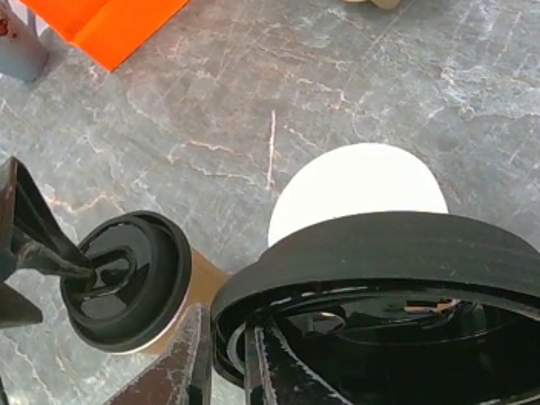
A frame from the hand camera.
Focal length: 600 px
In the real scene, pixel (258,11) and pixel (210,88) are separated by 8.0 centimetres, point to point.
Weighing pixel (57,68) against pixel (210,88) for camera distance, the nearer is pixel (210,88).
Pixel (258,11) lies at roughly 53.9 centimetres from the camera.
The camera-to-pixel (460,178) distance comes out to 38.8 centimetres.
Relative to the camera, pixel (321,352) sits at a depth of 16.4 centimetres.
